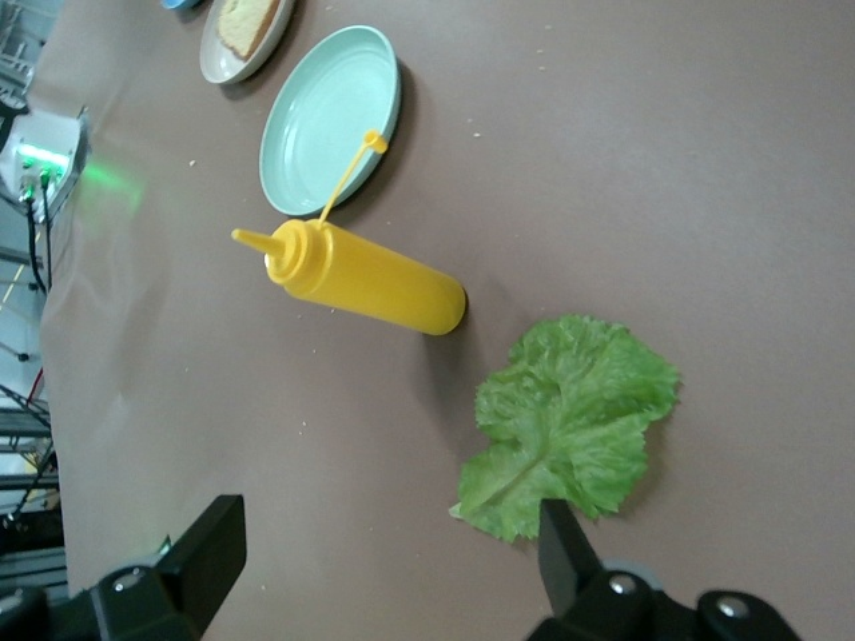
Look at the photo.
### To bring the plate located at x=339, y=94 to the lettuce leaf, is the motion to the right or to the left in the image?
right

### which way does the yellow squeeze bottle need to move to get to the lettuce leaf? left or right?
right

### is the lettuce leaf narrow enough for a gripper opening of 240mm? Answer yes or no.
Yes

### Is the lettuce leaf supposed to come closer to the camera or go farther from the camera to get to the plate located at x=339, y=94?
farther

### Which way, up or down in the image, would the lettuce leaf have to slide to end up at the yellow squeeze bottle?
up

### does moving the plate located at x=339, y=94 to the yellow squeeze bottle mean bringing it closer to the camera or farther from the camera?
closer

